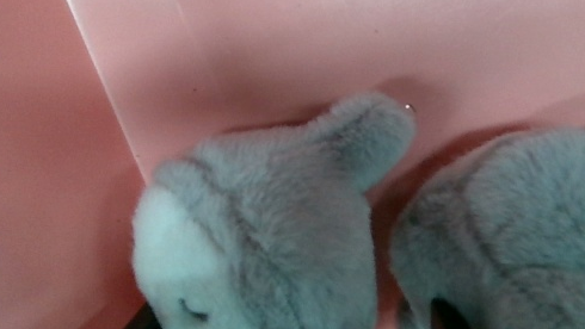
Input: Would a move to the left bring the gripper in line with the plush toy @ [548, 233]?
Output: no
